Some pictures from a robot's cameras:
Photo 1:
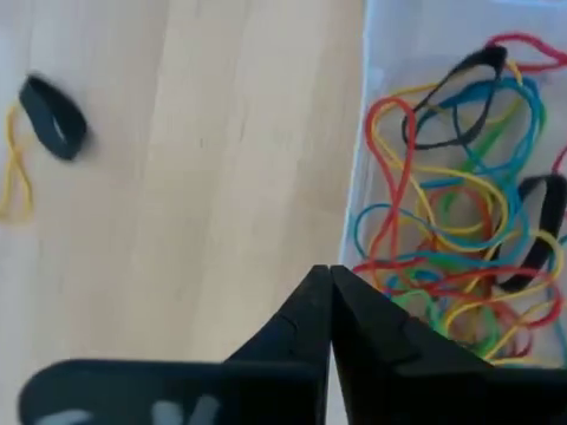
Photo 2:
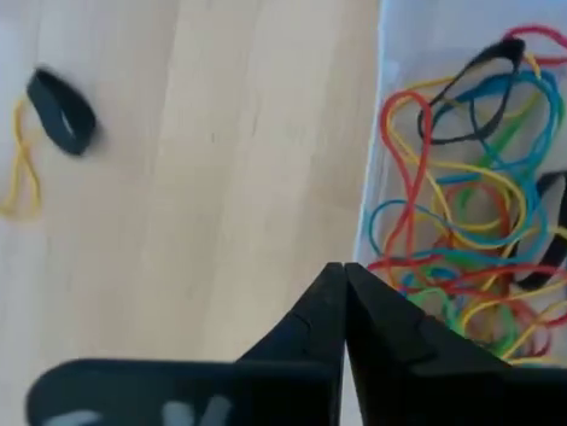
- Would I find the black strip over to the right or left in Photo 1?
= left
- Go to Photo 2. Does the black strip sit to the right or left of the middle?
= left
